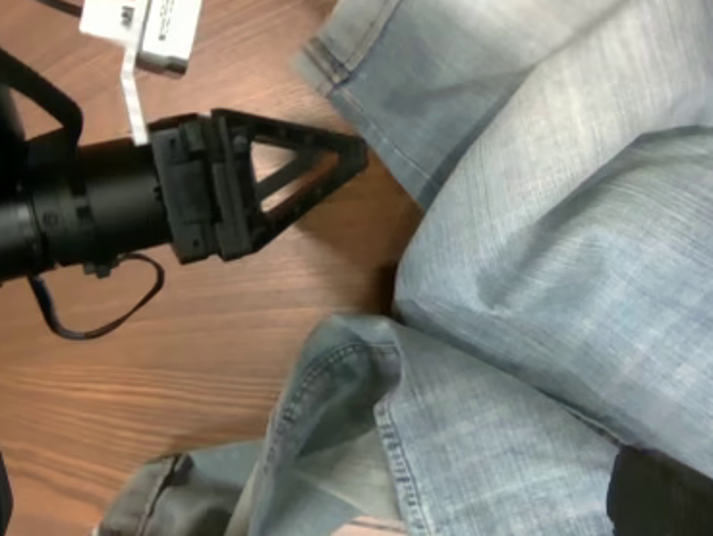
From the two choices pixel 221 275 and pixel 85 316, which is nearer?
pixel 221 275

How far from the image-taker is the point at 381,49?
1.162 feet

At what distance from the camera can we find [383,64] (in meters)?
0.35

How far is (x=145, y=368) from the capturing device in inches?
19.47

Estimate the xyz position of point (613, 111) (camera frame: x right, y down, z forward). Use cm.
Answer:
(10.0, -6.1, 24.8)

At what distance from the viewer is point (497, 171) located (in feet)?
0.90

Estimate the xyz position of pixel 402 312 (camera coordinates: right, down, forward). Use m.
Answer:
(0.024, 0.023, 0.331)

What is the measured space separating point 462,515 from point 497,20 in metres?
0.24

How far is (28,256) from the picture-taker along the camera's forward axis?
0.26 metres

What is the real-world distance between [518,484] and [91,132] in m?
0.41

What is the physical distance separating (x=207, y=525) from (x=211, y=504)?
0.061 feet

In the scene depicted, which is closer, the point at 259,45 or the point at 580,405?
the point at 580,405

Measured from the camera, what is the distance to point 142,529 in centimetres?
41.1

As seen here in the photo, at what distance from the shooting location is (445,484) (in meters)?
0.29

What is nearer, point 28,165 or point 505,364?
point 28,165

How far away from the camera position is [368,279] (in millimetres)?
378

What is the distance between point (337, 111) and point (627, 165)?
0.561ft

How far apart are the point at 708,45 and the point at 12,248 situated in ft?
0.95

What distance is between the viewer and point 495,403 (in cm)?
29.9

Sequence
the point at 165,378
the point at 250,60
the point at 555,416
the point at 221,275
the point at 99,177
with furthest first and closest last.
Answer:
the point at 165,378
the point at 221,275
the point at 250,60
the point at 555,416
the point at 99,177

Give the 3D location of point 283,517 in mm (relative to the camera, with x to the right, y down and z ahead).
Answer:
(-42, 142, 359)

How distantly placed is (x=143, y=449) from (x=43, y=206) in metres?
0.31

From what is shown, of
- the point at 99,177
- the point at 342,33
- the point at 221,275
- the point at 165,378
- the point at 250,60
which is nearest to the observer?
the point at 99,177
